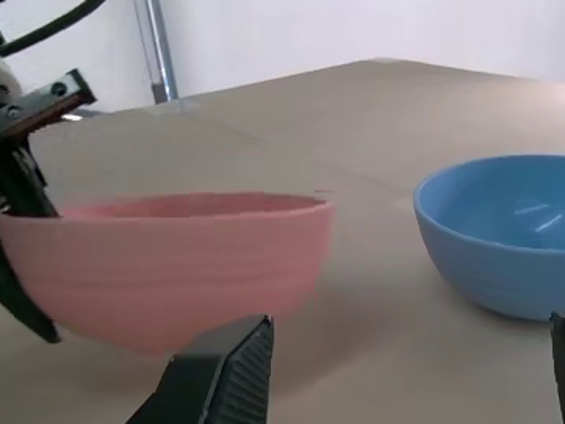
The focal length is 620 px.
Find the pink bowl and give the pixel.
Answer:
(169, 269)

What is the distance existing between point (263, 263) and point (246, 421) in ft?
0.553

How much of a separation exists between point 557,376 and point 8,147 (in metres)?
0.240

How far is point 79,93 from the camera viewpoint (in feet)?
0.875

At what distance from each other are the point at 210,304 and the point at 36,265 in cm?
6.8

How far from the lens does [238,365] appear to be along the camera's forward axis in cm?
7.8

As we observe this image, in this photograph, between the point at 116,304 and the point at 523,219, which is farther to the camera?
the point at 523,219

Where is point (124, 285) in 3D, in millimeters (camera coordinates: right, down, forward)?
(-60, 29, 244)

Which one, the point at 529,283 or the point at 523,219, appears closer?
the point at 529,283

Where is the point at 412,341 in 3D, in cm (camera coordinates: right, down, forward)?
(6.3, 6.3, 29.2)

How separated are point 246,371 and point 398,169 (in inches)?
18.09

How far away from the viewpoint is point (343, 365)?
281 millimetres

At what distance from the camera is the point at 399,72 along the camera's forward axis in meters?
0.887

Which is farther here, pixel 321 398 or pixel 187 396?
pixel 321 398

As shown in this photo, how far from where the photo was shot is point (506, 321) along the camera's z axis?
29.7cm

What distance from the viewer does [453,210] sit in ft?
1.158

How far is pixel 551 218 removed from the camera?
344 millimetres

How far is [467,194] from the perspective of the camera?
359 millimetres
